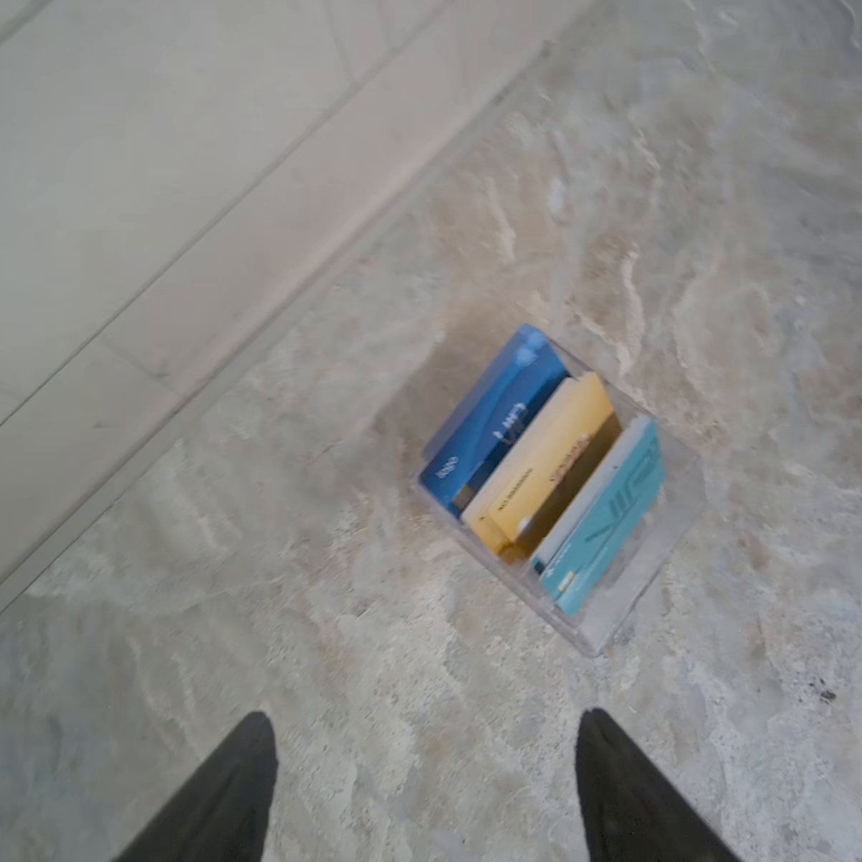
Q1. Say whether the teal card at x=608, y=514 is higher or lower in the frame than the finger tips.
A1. Higher.

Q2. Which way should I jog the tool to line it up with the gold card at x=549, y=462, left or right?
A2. Right.

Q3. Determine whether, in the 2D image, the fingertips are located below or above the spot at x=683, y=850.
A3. Above.

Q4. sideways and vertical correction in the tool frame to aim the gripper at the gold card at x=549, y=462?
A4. 6.5 cm to the right, 2.1 cm down.

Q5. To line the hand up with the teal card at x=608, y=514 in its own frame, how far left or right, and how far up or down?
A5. 9.6 cm to the right, 4.5 cm down.

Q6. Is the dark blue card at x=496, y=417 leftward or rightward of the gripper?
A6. Right.

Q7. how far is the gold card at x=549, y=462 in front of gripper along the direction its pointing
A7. About 15.1 cm.

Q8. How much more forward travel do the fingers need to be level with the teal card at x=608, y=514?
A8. About 14.2 cm.

